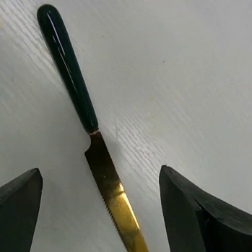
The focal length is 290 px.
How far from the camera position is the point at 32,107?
0.173 metres

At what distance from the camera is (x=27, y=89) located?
6.74 inches

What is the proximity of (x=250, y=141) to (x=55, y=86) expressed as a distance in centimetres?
14.5

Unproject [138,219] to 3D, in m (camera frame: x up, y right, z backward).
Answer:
(-0.066, 0.008, -0.198)

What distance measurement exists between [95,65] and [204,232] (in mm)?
128

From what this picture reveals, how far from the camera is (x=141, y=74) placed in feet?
0.620

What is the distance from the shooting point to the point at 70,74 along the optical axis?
0.173 m

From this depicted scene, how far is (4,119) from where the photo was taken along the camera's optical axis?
6.66 inches

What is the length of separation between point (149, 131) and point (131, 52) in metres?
0.053

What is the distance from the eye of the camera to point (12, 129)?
171 millimetres

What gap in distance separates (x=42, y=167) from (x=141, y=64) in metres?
0.092

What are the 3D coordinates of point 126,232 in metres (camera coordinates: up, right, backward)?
(-0.074, 0.000, -0.195)

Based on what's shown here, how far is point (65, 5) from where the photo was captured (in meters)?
0.173

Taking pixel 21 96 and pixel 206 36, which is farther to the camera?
pixel 206 36

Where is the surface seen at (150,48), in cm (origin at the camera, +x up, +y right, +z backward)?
(5.0, 1.6, -18.9)

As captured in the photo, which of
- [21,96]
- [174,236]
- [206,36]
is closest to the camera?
[174,236]

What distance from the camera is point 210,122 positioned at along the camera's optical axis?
0.673 ft

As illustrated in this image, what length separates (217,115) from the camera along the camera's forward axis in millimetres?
206

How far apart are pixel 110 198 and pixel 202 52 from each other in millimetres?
117

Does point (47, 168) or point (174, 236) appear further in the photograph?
point (47, 168)

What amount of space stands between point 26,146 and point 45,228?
5.6 cm

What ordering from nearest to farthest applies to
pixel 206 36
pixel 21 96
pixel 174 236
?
pixel 174 236, pixel 21 96, pixel 206 36

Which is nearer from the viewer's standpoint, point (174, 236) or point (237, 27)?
point (174, 236)
